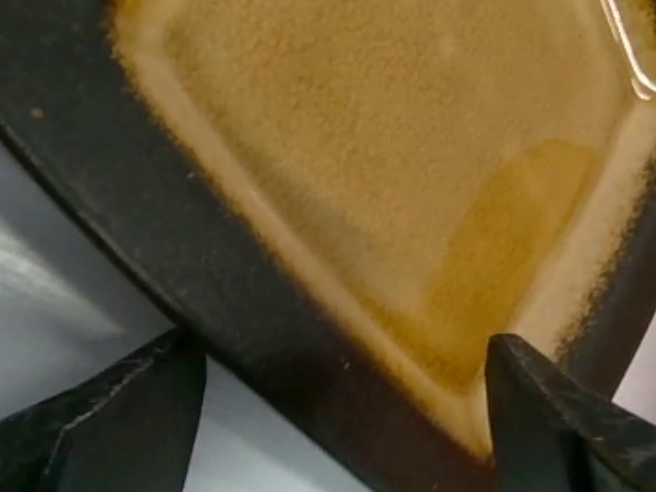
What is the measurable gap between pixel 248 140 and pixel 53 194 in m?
0.048

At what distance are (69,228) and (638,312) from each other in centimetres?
17.0

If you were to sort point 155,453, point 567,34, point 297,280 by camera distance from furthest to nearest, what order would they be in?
point 567,34, point 297,280, point 155,453

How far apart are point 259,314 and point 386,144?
5.9cm

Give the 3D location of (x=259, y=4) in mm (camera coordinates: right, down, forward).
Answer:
(-14, -49, 150)

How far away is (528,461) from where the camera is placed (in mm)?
109

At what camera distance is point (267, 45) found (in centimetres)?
15.2

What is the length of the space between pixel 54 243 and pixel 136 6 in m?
0.044

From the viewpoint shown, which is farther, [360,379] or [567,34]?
[567,34]

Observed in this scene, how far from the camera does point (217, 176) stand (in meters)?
0.138

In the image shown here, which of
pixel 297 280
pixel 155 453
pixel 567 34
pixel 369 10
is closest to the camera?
pixel 155 453

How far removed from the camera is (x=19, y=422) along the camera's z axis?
0.319 ft

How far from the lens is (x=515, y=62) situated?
8.07 inches

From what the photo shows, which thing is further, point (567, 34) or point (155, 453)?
point (567, 34)

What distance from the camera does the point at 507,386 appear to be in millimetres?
125

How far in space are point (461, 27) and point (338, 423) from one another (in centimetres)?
10.7

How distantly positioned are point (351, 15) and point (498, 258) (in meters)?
0.080

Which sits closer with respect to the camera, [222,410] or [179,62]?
[179,62]

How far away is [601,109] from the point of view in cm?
23.2

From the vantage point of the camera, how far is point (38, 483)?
8.3 cm

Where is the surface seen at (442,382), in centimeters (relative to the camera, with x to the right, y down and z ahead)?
(3.0, 3.6, 19.1)

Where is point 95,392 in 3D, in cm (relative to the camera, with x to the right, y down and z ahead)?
(-3.4, 2.2, 10.9)

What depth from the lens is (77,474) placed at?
0.306ft
